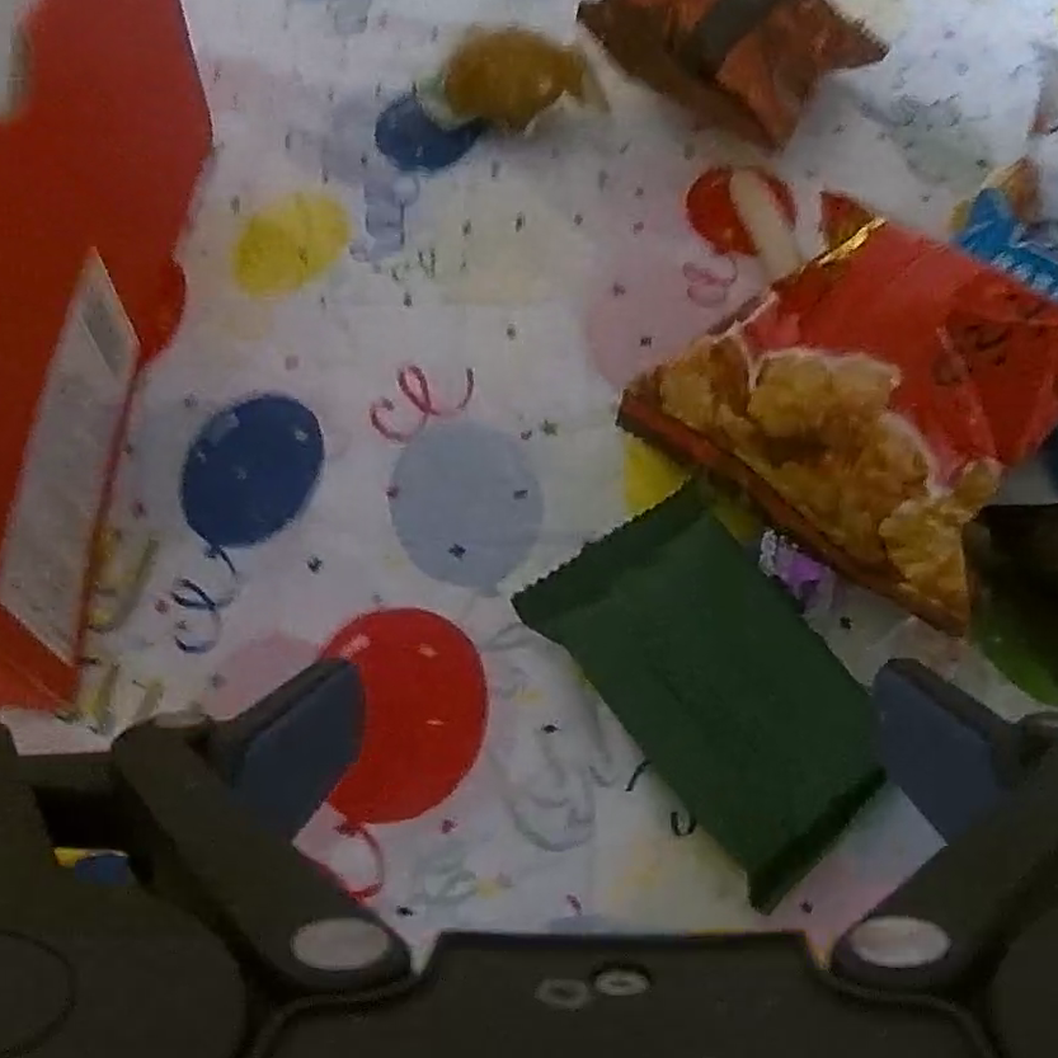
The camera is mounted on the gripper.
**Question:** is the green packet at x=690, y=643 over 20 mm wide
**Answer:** Yes.

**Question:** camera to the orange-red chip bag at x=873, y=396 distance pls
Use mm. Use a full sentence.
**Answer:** The z-distance from the camera to the orange-red chip bag at x=873, y=396 is 185 mm.

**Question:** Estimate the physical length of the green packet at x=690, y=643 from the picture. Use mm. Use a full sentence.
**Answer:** A ruler laid along the green packet at x=690, y=643 would read about 83 mm.

